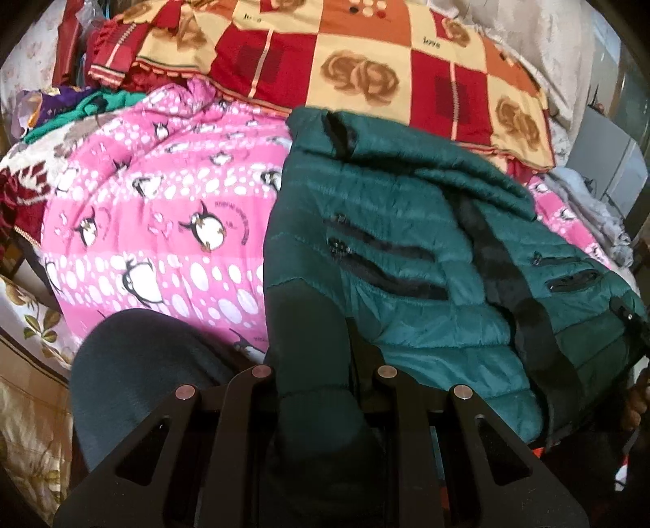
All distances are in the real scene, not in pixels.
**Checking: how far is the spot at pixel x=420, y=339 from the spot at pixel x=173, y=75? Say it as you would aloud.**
six hundred fifty-four millimetres

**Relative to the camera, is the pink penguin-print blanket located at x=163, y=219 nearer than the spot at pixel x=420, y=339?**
no

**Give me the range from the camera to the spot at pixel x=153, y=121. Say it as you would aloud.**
three hundred fifty-two millimetres

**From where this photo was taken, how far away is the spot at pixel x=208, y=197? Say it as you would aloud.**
two hundred forty-five millimetres

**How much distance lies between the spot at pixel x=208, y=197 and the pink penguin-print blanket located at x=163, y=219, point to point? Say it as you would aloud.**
fifty-six millimetres

